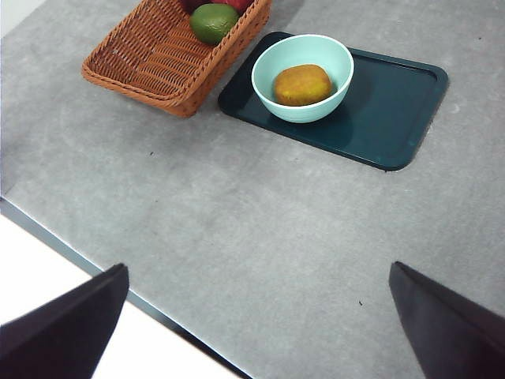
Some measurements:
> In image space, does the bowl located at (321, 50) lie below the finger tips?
No
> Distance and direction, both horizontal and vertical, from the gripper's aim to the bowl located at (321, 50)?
Right by 8.0 cm, then up by 7.1 cm
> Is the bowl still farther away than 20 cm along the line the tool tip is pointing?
Yes
